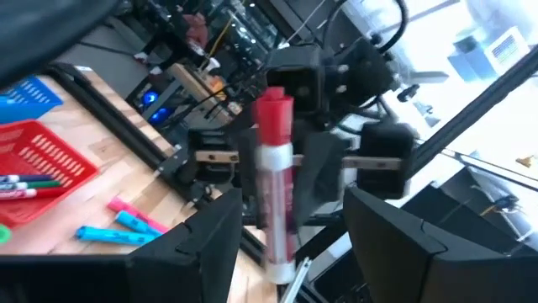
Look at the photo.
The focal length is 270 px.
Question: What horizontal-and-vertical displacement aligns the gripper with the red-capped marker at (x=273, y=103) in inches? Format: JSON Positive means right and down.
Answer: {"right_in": -0.3, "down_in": -1.3}

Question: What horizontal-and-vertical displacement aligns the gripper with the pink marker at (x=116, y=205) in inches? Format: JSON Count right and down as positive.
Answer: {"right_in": -10.5, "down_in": 7.0}

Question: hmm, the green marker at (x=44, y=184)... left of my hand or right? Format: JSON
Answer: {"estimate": "left"}

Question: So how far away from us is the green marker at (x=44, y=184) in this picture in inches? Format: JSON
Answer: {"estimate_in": 14.5}

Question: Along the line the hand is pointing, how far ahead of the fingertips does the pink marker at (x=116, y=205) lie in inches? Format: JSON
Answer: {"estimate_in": 11.6}

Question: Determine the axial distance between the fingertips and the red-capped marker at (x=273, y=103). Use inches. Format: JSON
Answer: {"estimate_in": 1.5}

